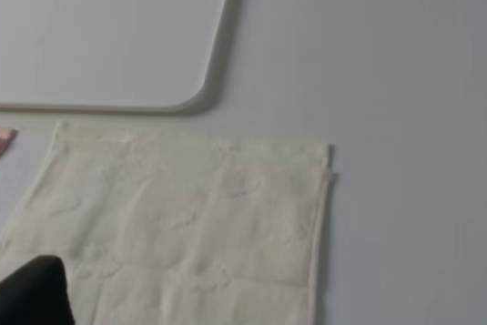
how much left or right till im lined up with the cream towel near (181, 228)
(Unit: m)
Left 0.058 m.
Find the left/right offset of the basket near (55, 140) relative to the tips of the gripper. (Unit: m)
I can't tell, because I don't see any basket.
